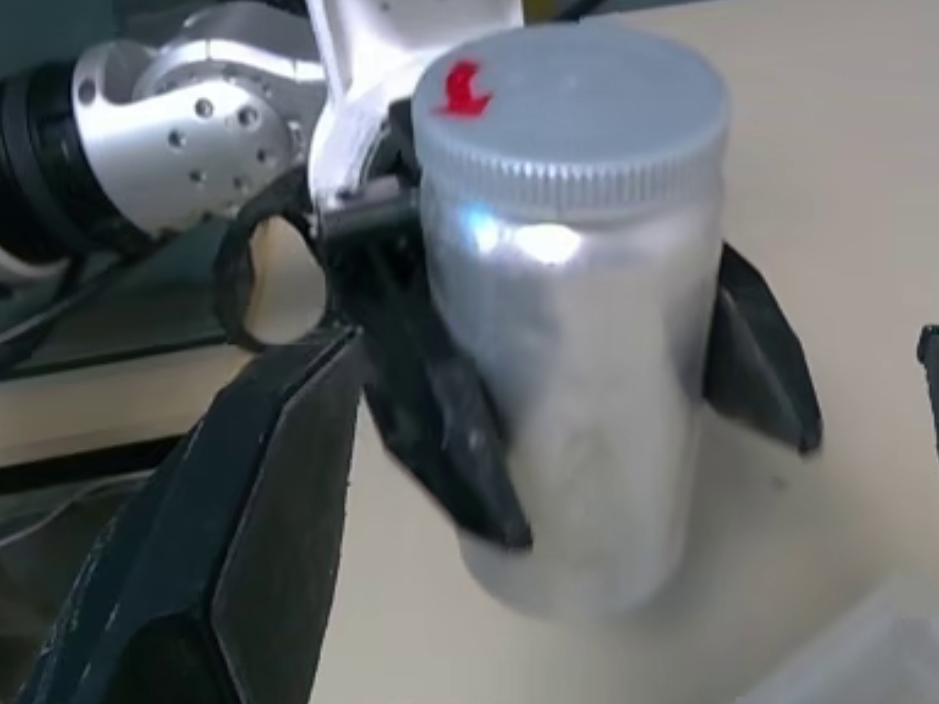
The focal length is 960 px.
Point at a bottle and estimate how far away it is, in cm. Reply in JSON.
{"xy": [580, 380], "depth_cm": 16.8}
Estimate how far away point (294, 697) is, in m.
0.094
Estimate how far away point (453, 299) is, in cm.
17.0
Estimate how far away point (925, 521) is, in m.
0.328
